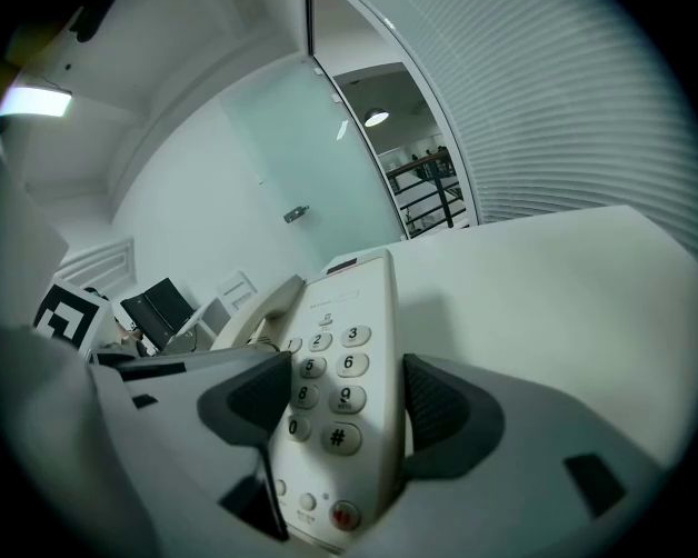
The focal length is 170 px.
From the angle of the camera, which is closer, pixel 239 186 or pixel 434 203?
pixel 239 186

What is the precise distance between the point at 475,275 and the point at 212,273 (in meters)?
1.98

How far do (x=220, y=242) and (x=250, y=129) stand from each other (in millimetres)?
1045

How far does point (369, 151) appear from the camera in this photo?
3.833 ft

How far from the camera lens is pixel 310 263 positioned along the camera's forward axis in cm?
147.5

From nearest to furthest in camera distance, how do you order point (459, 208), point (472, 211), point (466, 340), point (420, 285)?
1. point (466, 340)
2. point (420, 285)
3. point (472, 211)
4. point (459, 208)

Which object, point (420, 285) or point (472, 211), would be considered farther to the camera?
point (472, 211)

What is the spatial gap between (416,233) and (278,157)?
1.66 metres

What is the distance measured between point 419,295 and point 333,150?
140.5 cm

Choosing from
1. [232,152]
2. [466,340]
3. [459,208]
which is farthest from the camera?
[459,208]

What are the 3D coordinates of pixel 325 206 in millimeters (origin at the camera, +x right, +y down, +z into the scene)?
(-198, -601, 1302)

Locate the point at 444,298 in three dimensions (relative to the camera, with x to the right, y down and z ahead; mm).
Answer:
(125, 26, 204)

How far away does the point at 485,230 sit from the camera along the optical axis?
263mm

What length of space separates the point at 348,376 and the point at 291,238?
4.764ft

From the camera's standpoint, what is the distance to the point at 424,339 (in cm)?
17.4

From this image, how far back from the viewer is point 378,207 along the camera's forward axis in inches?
53.23

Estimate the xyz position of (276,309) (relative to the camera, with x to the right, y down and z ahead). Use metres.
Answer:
(-0.061, 0.026, 0.134)

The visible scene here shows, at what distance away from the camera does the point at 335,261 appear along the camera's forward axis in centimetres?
53.4

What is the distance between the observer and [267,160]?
3.624 ft

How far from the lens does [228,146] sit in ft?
3.27

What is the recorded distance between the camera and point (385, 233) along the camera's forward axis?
1445 mm

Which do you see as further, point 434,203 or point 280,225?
point 434,203

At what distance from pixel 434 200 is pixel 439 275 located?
84.07 inches
